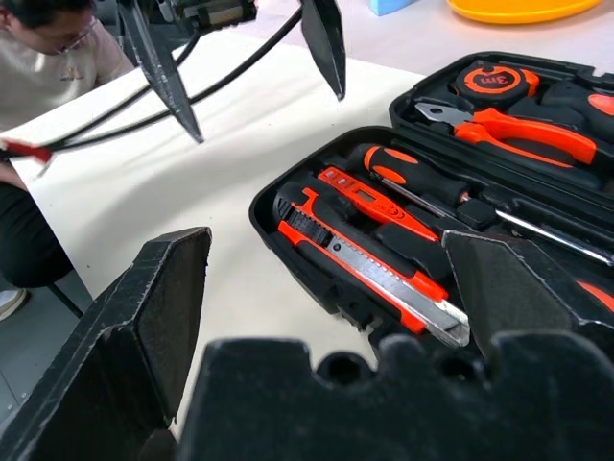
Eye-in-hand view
Input: Distance between the spot at (436, 176) and the spot at (118, 299) please
(A) 0.159 meters (B) 0.352 meters (C) 0.237 meters (D) 0.524 meters
Output: C
Input: Checking: how far is the spot at (575, 222) from my camera right now?
(A) 0.210 meters (B) 0.429 meters (C) 0.874 meters (D) 0.103 meters
Output: A
Input: Is the spot at (336, 77) more in the foreground than the spot at (436, 176)?
(A) Yes (B) No
Output: A
Input: Who's closer to the camera, the spot at (503, 250) or the spot at (284, 286)?
(A) the spot at (284, 286) (B) the spot at (503, 250)
Output: B
Input: Quick one: depth of the spot at (507, 112)?
(A) 0.613 meters (B) 0.291 meters
Output: B
Input: Looking at this photo, what's the depth of the spot at (118, 299)?
(A) 0.063 meters (B) 0.032 meters (C) 0.017 meters
Output: A
Input: How distant is the spot at (507, 112) from the spot at (284, 286)?
(A) 0.128 meters (B) 0.216 meters
Output: B
